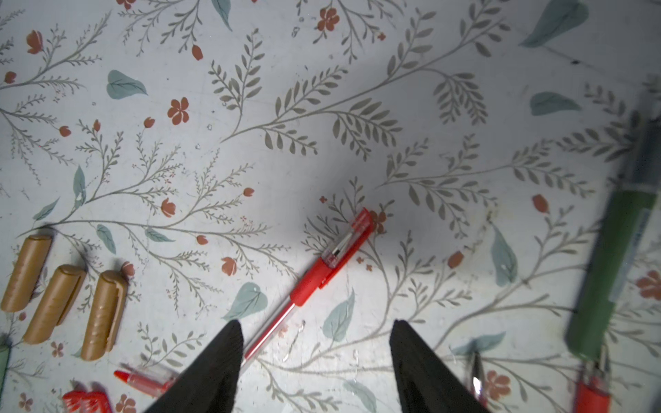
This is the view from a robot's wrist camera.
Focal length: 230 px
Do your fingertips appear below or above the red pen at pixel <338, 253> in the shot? below
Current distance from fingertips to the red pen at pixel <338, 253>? 45 millimetres
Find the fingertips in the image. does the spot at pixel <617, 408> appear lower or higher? lower
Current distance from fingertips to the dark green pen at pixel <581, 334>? 132 millimetres
